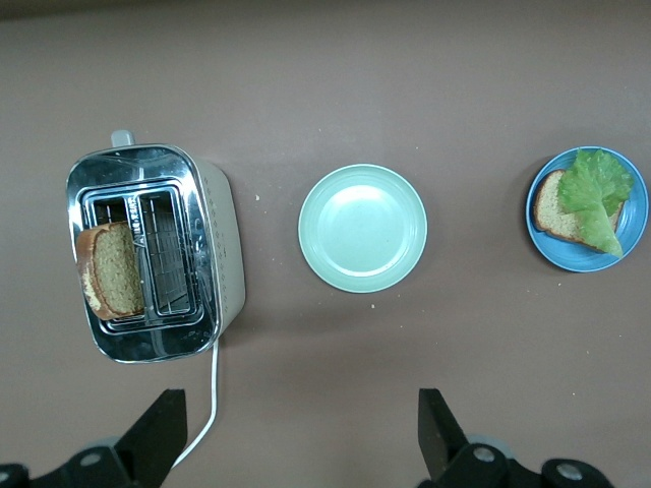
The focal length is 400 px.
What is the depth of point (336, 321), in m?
0.641
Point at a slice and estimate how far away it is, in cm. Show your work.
Position in the image: (107, 264)
Opposite edges: (100, 226), (117, 318)
Size in pixels = √((117 - 100)² + (318 - 226)²) = 94 px
Real size ≈ 10.0 cm
Depth = focal length · real size / size in pixels = 400 · 10.0 / 94 = 42.6 cm
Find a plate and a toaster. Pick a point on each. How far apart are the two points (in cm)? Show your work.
Plate: pixel (362, 221), depth ≈ 62.2 cm
Toaster: pixel (173, 197), depth ≈ 43.5 cm
Offset across the image ≈ 22.6 cm
Depth offset = 62.2 - 43.5 = 18.7 cm
Distance = √(offset across the image² + depth offset²) = √(22.6² + 18.7²) = 29.3 cm
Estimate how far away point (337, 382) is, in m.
0.650
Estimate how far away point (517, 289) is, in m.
0.646
